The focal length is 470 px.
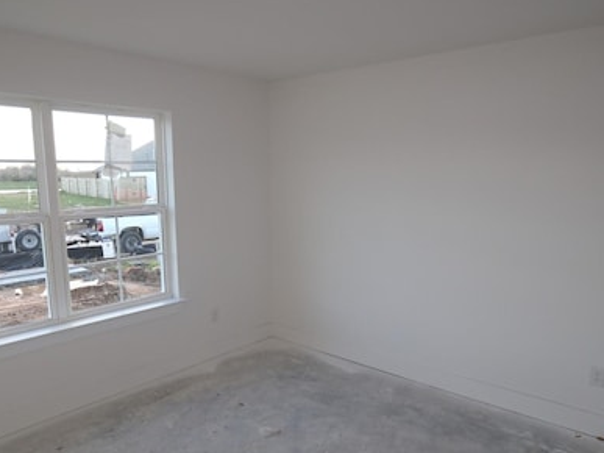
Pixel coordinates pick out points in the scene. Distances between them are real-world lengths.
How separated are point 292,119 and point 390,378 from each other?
227 cm

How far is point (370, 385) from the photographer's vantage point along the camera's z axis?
3.43 m

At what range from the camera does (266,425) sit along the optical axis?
285 cm

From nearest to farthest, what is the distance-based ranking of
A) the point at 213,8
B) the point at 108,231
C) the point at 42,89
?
the point at 213,8, the point at 42,89, the point at 108,231

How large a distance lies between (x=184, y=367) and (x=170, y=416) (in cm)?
73

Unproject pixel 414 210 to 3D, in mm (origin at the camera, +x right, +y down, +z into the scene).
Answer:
(810, -113, 3425)

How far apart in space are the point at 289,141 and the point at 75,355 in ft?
7.76

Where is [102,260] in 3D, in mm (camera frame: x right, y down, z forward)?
(-1405, 239, 3261)

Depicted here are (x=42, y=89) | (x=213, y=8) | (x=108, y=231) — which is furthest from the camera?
(x=108, y=231)

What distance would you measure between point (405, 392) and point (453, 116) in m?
1.93

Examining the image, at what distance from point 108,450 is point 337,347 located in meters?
1.99

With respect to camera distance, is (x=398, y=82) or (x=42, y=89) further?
(x=398, y=82)

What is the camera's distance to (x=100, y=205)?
127 inches

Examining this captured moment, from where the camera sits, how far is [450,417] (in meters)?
2.95

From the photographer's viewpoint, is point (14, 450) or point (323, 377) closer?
point (14, 450)

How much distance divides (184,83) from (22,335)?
80.1 inches

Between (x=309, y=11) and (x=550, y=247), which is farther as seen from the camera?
(x=550, y=247)

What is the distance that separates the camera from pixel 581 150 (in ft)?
8.93

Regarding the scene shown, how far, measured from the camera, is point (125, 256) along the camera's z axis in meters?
3.39

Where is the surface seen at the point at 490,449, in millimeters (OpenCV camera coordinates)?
(1061, 1254, 2608)

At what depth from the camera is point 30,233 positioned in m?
2.88

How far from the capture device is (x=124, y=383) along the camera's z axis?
10.8 feet

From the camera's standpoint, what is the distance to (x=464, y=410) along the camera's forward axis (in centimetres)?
306
